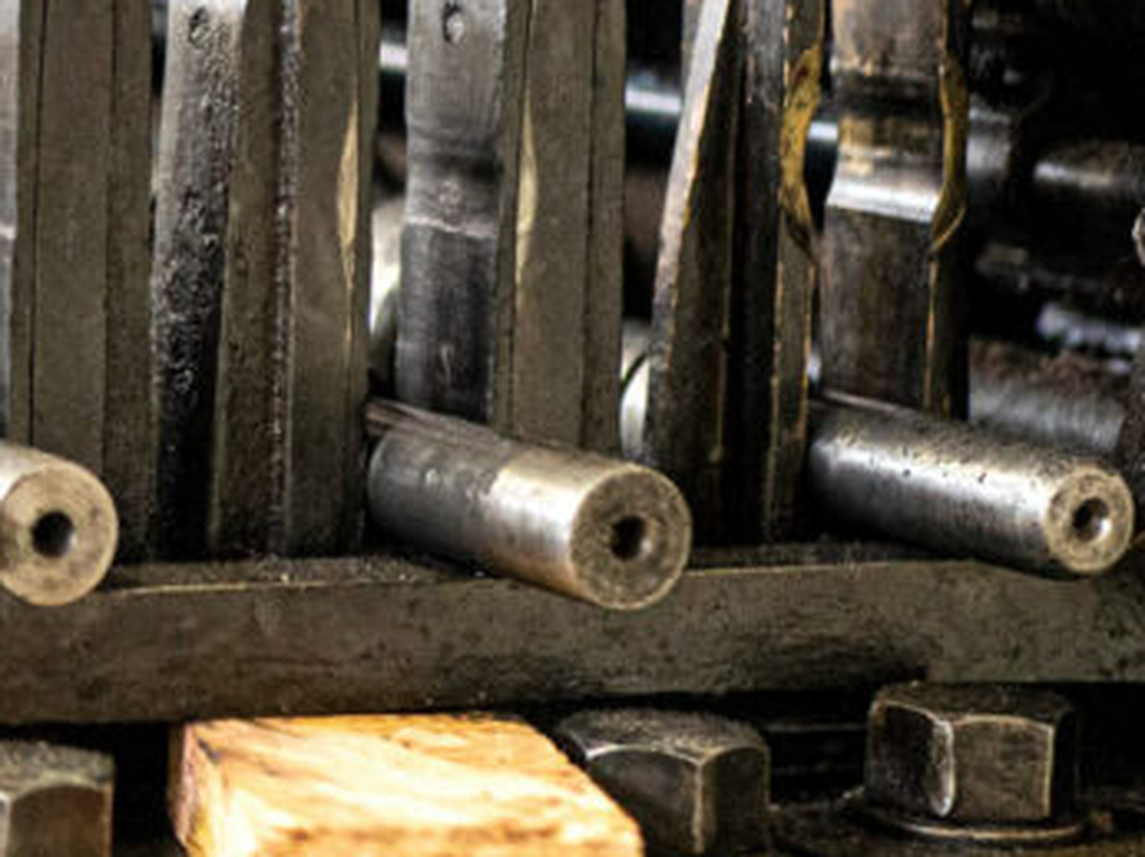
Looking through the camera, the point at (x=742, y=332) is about 100.5 cm away.
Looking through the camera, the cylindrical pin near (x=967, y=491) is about 96.8 cm away.
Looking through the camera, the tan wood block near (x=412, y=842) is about 87.3 cm away.
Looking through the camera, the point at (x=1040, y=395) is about 107.2 cm away.
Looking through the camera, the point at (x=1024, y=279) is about 110.3 cm away.
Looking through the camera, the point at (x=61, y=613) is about 92.4 cm away.
